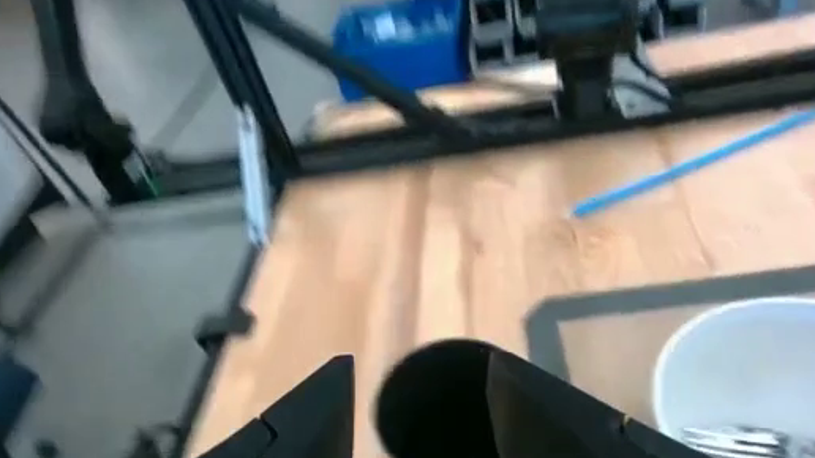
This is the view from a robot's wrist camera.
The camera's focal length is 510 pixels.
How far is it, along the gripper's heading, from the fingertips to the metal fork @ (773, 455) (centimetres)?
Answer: 13.6 centimetres.
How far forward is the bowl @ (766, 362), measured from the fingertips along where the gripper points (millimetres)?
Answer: 175 millimetres.
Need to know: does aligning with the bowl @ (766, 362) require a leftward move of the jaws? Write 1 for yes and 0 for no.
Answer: 0
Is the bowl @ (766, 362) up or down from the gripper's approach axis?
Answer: Down.
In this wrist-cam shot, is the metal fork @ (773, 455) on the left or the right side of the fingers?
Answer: Right.
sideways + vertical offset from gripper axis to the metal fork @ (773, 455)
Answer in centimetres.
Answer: 21.4 centimetres to the right, 13.2 centimetres down.
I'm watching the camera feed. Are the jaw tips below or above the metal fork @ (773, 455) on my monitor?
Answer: Above.
